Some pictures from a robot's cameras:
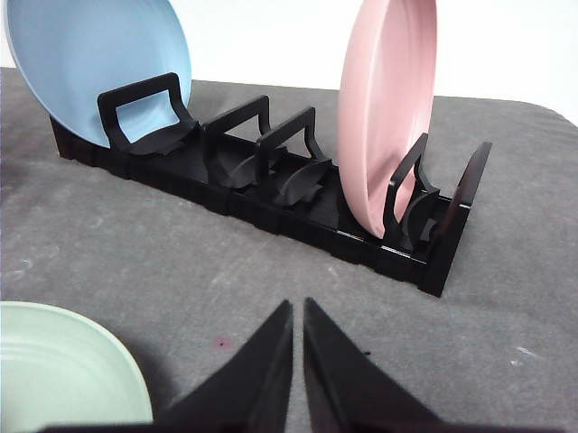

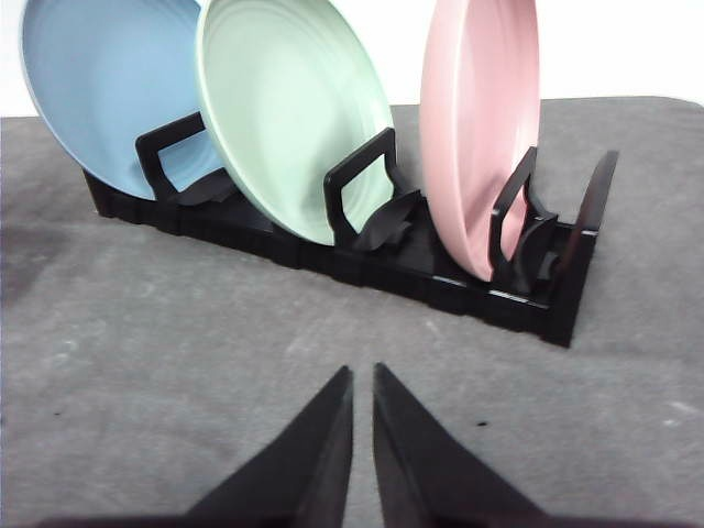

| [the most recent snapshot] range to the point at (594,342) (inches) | 11.7 |
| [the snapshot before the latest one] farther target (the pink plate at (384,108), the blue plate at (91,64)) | blue plate |
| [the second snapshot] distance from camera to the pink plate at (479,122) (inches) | 13.5 |
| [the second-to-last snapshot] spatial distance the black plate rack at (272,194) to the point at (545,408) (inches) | 9.3 |
